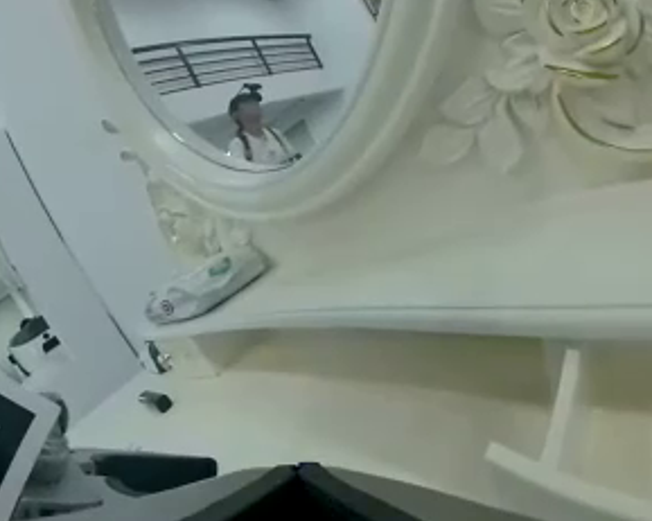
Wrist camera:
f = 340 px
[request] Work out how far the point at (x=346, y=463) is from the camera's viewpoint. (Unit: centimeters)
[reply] 20.2 centimeters.
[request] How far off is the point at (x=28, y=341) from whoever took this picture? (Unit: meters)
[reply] Depth: 1.999 meters.
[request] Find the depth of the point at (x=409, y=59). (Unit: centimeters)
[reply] Around 20.7 centimeters.
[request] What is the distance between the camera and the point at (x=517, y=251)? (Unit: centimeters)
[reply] Roughly 16.9 centimeters from the viewpoint.
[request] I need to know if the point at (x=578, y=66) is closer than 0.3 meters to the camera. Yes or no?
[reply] Yes.
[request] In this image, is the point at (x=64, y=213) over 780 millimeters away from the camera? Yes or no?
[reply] Yes.
